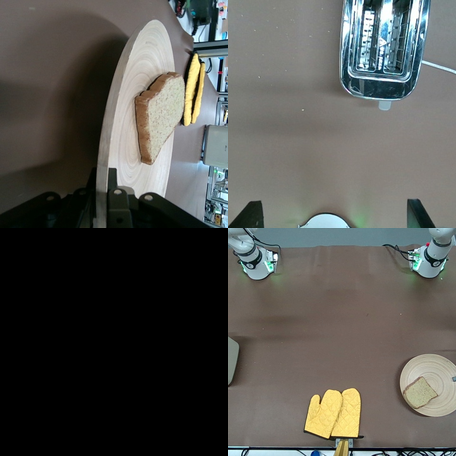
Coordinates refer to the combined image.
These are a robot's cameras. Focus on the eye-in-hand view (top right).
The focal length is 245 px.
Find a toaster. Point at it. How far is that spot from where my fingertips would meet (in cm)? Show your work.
Where the fingertips would meet: at (335, 204), depth ≈ 16.4 cm
Toaster: at (387, 38), depth ≈ 46.3 cm
Forward = object depth − fingertip depth = 46.3 − 16.4 = 29.9 cm
Right of the fingertips ≈ 7.9 cm
Down from the fingertips ≈ -20.5 cm
Straight-line distance = √(forward² + right² + down²) = √(29.9² + 7.9² + (-20.5)²) = 37.1 cm
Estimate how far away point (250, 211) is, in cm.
13.4
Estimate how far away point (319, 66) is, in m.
0.635
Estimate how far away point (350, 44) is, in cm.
44.5
